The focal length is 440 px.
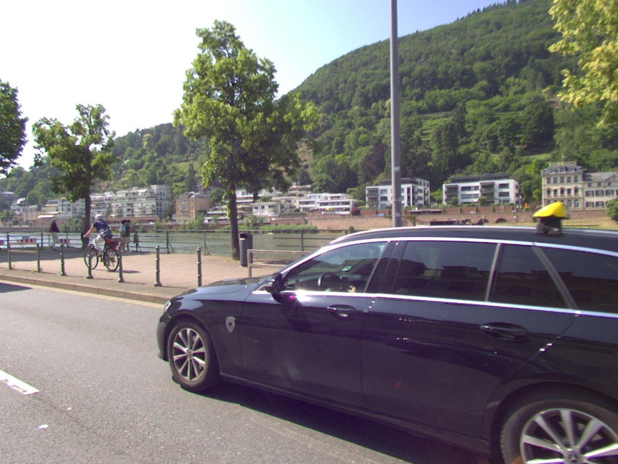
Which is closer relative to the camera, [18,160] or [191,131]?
[191,131]

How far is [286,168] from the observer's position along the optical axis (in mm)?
16789

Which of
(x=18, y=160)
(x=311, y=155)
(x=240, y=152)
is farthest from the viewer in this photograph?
(x=18, y=160)

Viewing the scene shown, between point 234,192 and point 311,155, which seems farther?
point 234,192

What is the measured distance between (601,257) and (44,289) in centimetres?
1157

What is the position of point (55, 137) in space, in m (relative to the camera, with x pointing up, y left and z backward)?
(4.72, 12.97, -21.51)

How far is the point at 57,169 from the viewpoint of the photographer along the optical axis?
23127 mm

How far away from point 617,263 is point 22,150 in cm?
3279

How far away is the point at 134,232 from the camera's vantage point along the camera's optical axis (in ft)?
70.9

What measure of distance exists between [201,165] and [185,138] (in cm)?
131

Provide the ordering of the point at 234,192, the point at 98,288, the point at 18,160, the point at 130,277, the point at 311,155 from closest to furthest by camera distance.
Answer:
the point at 98,288 < the point at 130,277 < the point at 311,155 < the point at 234,192 < the point at 18,160

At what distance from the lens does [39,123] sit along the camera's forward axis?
69.5 feet

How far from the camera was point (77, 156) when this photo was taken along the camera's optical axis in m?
21.4

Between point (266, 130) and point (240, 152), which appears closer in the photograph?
point (240, 152)

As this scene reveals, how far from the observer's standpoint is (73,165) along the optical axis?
70.0ft

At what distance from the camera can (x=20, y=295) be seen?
9.72 meters

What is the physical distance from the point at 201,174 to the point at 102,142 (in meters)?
10.6

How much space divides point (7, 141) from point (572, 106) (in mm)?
29289

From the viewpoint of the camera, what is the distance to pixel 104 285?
32.9 ft

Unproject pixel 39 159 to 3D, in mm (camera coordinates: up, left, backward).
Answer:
(3576, 13663, -21291)

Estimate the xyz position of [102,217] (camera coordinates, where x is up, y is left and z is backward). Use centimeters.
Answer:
(41, 628, -1294)

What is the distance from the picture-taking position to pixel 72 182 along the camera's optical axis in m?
23.3

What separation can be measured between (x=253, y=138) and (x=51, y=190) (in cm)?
1612
